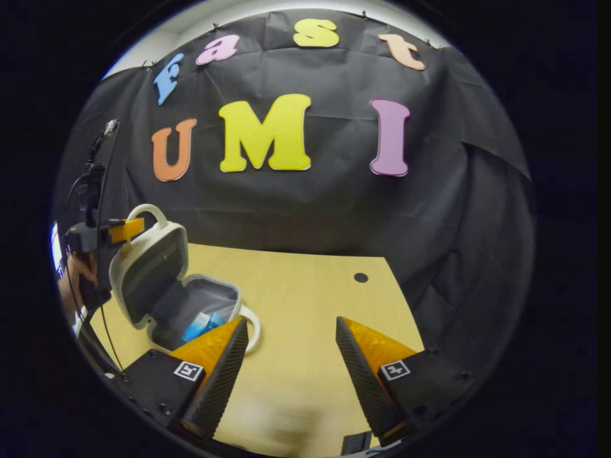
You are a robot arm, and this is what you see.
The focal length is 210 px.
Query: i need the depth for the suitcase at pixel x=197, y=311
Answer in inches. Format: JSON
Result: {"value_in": 18.8}
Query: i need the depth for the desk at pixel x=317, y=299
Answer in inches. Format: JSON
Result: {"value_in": 23.3}
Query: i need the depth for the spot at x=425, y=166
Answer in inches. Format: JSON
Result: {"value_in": 26.6}
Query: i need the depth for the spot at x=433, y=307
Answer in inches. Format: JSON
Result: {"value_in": 36.8}
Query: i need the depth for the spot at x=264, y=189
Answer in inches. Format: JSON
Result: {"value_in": 29.1}
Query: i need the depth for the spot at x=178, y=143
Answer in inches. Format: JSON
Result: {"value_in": 28.5}
